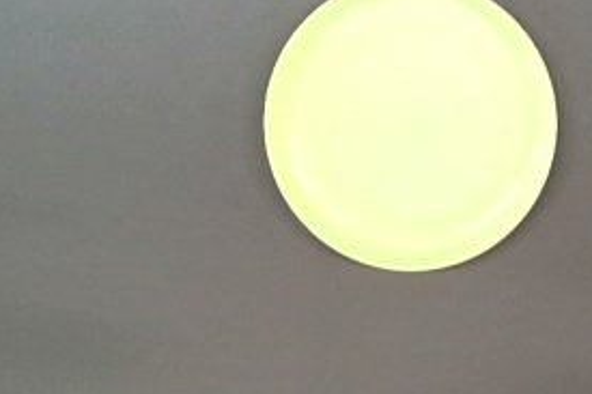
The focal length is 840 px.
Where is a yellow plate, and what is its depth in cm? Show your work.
Pixel: (407, 123)
Opposite edges: (263, 123), (556, 123)
Span in pixels = 556 - 263 = 293 px
Actual span ≈ 18.7 cm
Depth = focal length * actual span / span in pixels = 840 * 18.7 / 293 = 53.6 cm
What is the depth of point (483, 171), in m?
0.55
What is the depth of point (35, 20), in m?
0.54
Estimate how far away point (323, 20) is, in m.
0.52
